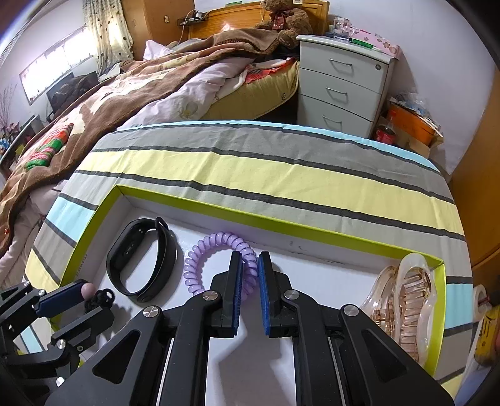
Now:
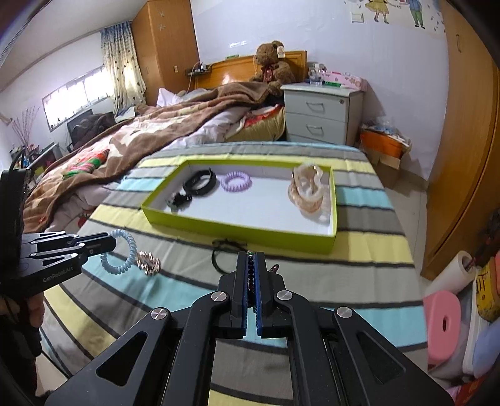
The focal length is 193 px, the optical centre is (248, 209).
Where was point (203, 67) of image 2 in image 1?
[199, 15]
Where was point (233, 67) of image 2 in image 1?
[234, 15]
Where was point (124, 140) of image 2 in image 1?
[93, 107]
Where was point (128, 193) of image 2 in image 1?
[55, 235]
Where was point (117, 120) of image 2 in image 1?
[101, 80]
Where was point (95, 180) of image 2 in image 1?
[45, 180]
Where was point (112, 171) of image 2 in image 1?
[67, 159]
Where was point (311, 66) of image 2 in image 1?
[333, 19]
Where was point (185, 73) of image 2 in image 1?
[177, 23]
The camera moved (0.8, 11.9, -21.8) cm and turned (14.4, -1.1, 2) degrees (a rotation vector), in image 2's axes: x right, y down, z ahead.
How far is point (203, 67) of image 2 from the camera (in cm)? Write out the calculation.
Same point in image 1: (199, 15)
Lens distortion: too large to triangulate
Depth by eye ≈ 164.2 cm
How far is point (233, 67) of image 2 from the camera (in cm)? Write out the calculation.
Same point in image 1: (234, 15)
Lens distortion: too large to triangulate
Depth by eye ≈ 148.8 cm
